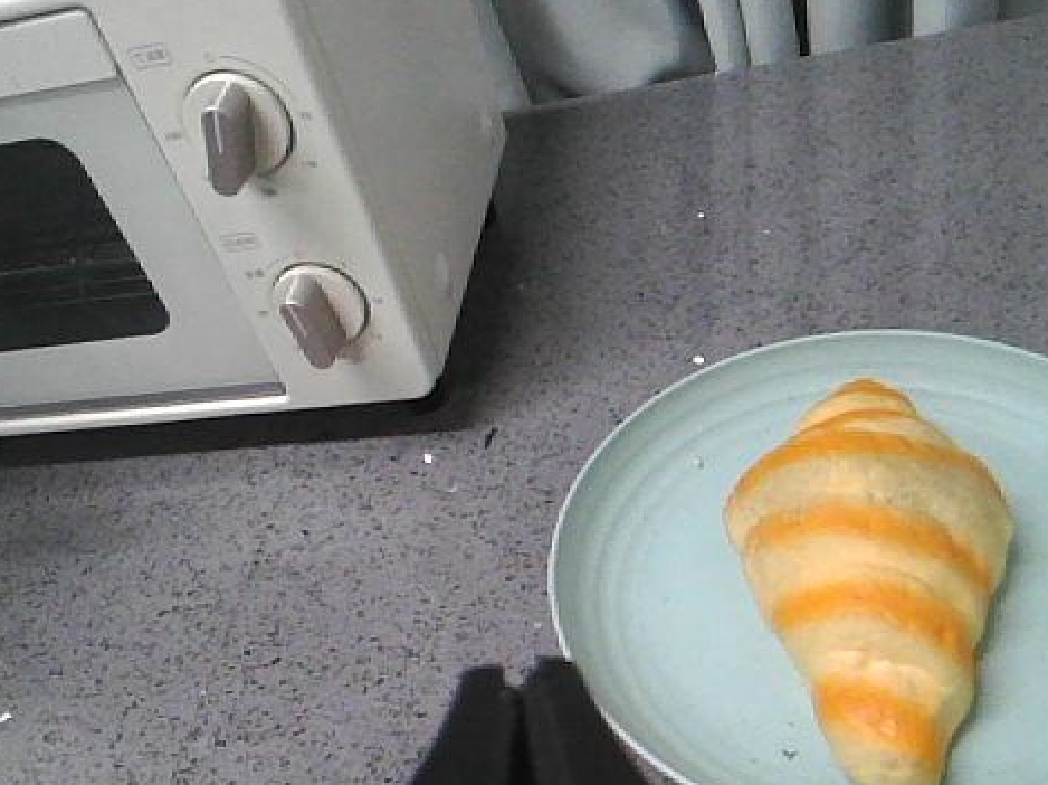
[INFO] camera-to-pale green plate near x=669, y=604 distance: 14.4 in
[INFO] distance from camera to the bread near x=879, y=571: 12.1 in
[INFO] the bread near x=879, y=571_width: 3.0 in
